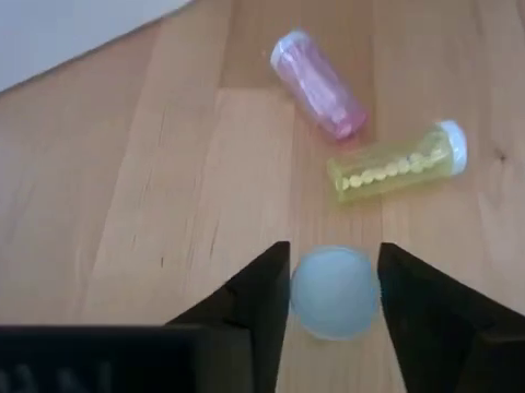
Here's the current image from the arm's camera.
Is the white cap at (455, 132) on the right-hand or left-hand side of the yellow-green bottle at (372, 170) in this picture? -> Right.
On screen, must the purple bottle at (302, 66) move down or up to reach the white cap at (455, 132)? -> Down.
From the purple bottle at (302, 66), is the gripper toward the left or right edge of the image? -> Right.
